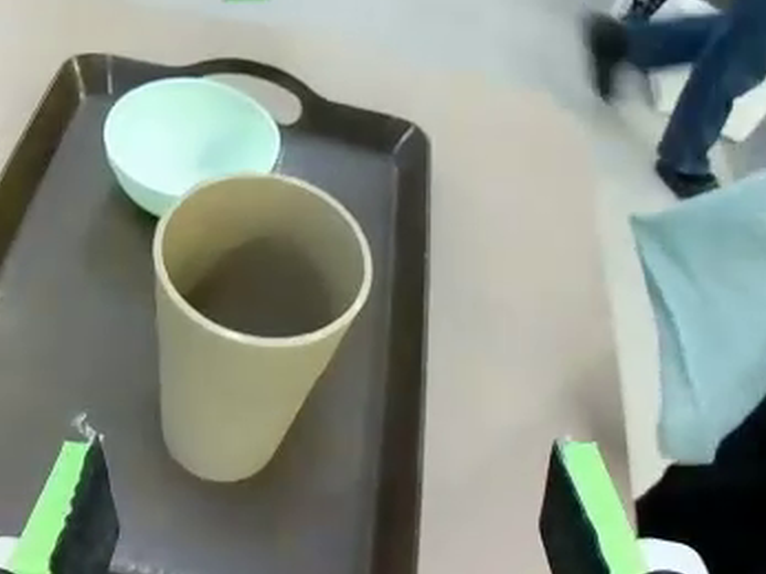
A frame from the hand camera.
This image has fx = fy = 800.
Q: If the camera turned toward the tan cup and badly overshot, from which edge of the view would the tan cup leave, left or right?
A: right
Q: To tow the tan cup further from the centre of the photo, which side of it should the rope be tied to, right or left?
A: left
